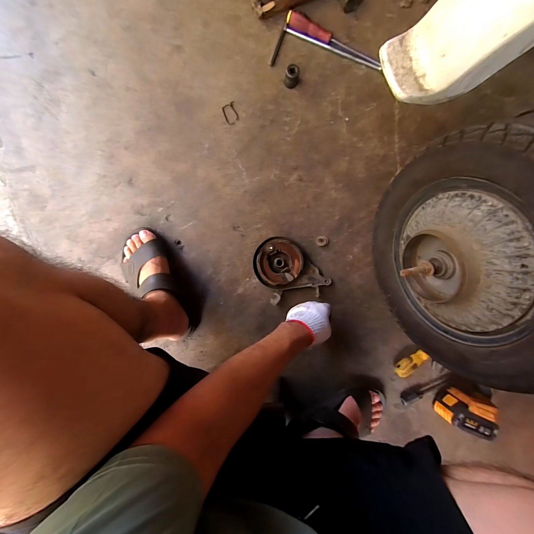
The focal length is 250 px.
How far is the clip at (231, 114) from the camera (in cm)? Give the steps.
Endpoints: (226, 103), (234, 124)
Actual size ≈ 5.2 cm
Apparent size = √((234 − 226)² + (124 − 103)²) = 22 px
Distance = focal length × actual size / apparent size = 250 × 5.2 / 22 = 59.1 cm
